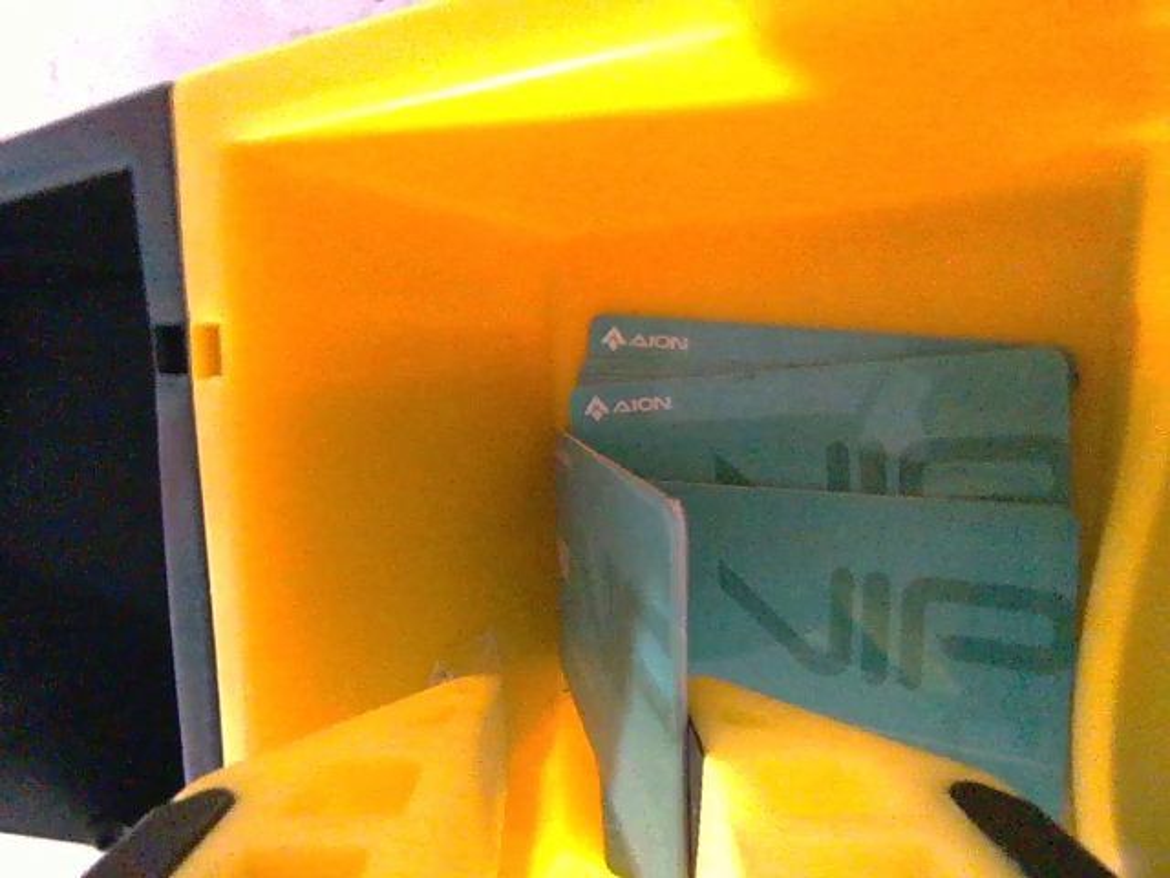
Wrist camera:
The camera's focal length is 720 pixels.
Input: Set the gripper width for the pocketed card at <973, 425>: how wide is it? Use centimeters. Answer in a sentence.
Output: In reality, the pocketed card at <973, 425> is 2.1 cm wide.
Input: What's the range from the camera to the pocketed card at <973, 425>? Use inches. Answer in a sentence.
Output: From where the picture was taken, the pocketed card at <973, 425> is about 4.4 in away.
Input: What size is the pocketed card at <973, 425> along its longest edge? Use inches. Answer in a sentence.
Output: A ruler laid along the pocketed card at <973, 425> would read about 3.3 in.
